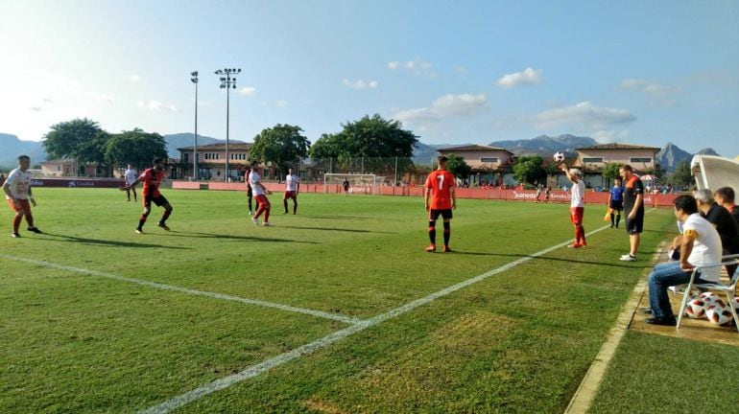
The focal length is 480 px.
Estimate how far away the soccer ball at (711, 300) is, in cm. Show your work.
Edge pixels: (698, 296), (725, 304)
Actual size ≈ 31.4 cm
Size in pixels = √((725 - 698)² + (304 - 296)²) = 28 px
Distance from the camera = focal length × actual size / size in pixels = 480 × 31.4 / 28 = 538.3 cm
